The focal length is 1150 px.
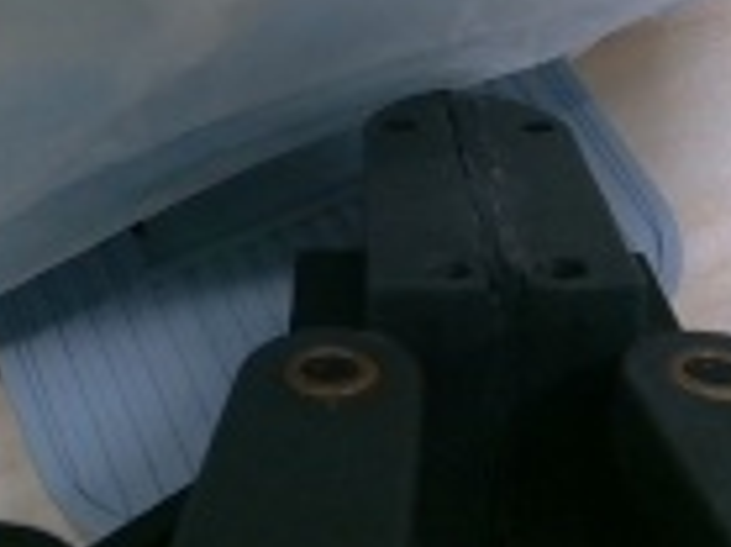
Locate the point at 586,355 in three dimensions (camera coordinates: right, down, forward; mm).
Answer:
(15, 5, 78)

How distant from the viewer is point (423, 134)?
0.095m

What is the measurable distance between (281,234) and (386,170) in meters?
0.024

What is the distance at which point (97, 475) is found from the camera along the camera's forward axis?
0.098 meters

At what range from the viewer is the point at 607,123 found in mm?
131

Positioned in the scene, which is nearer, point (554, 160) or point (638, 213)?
point (554, 160)

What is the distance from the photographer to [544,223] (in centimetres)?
8.3

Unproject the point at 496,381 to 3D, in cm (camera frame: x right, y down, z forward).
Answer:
(0.9, 0.7, 7.8)

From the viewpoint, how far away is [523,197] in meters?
0.087

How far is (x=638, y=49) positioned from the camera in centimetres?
14.6

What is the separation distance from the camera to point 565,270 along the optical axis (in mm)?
80

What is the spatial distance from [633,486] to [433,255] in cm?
2.0

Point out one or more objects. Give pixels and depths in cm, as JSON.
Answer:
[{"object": "grey pedal", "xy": [118, 355], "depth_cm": 10.3}]

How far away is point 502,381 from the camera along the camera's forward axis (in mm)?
78

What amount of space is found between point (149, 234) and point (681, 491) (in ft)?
0.203

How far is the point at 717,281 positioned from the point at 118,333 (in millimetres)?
67
